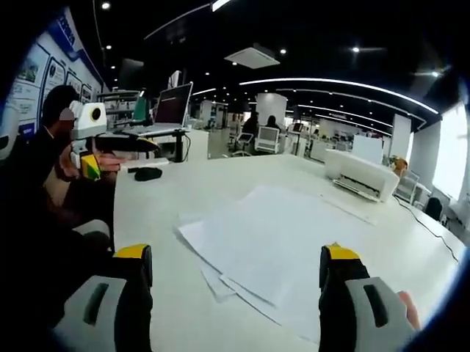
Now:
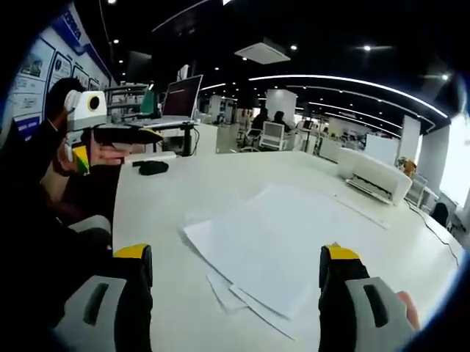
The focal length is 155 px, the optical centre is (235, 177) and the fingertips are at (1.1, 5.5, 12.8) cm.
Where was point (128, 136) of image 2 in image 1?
[126, 144]
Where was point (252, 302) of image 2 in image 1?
[239, 289]
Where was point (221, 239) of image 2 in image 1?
[213, 237]
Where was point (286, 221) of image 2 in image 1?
[273, 220]
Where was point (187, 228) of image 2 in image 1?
[182, 227]
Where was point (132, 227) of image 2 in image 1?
[131, 230]
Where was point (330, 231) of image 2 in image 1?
[317, 229]
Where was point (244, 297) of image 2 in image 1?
[233, 285]
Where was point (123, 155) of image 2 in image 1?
[120, 161]
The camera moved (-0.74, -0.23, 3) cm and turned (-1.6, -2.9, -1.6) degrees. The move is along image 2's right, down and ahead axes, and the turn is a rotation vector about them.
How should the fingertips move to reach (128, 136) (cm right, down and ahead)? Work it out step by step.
Same point in image 1: (126, 144)
Lens distortion: too large to triangulate
Depth ≈ 21.6 cm
Right of the camera ≈ -18.5 cm
Down from the camera ≈ -7.3 cm
From the fingertips = (right, down, depth) - fingertips = (-18.5, -7.3, 21.6) - (1.1, 5.5, 12.8) = (-19.6, -12.8, 8.8) cm
Would the fingertips close on that exact spot? no
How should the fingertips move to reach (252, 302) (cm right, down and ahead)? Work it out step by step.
Same point in image 1: (239, 289)
Lens distortion: too large to triangulate
Depth ≈ 14.0 cm
Right of the camera ≈ 2.0 cm
Down from the camera ≈ 15.0 cm
From the fingertips = (right, down, depth) - fingertips = (2.0, 15.0, 14.0) - (1.1, 5.5, 12.8) = (0.9, 9.5, 1.2) cm
Would the fingertips close on that exact spot? no
